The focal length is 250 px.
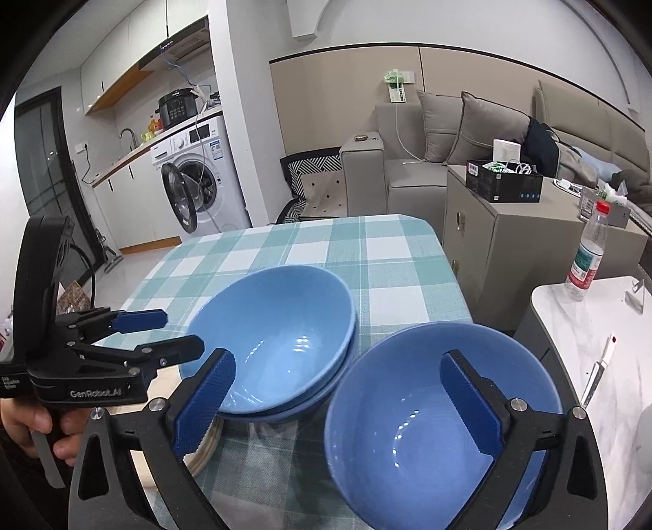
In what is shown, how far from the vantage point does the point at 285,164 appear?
1661mm

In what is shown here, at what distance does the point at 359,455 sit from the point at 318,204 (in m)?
1.895

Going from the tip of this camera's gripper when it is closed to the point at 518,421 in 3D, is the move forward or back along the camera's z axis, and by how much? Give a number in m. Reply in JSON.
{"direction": "back", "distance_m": 0.074}

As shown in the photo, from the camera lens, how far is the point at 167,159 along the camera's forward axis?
117.5 centimetres

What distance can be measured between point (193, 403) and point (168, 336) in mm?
359

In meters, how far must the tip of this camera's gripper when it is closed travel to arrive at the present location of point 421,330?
0.093

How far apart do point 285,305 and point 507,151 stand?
0.777 m

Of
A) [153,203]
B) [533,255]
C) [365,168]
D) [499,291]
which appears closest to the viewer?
[533,255]

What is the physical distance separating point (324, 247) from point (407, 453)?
391 millimetres

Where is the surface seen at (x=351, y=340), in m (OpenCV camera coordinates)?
(0.010, 0.043, 0.182)

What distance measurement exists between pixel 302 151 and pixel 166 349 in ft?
6.094

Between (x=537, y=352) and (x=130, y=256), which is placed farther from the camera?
(x=130, y=256)

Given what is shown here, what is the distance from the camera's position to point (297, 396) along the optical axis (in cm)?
14.4

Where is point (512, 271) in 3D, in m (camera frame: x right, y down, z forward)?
(0.424, -0.026, 0.499)

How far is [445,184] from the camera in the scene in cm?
98.5

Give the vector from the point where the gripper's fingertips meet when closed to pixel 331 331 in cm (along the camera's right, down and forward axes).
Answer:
(-0.7, 1.1, 11.2)

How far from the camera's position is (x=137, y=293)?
1.503ft

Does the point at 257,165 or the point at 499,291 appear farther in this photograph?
the point at 257,165

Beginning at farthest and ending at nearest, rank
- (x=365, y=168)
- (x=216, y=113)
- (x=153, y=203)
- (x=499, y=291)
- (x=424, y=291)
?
(x=153, y=203), (x=216, y=113), (x=365, y=168), (x=499, y=291), (x=424, y=291)

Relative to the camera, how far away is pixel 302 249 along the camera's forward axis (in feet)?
1.603

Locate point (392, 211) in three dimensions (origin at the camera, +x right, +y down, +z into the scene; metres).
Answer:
(0.246, -0.320, 1.089)

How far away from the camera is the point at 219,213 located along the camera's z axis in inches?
56.16

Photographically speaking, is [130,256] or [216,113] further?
[130,256]

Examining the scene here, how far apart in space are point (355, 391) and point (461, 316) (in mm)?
203

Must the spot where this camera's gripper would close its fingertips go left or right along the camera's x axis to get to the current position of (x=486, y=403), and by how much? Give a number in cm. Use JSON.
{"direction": "right", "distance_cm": 5.1}

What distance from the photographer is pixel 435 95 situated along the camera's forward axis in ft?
3.563

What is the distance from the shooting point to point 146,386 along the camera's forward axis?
0.323ft
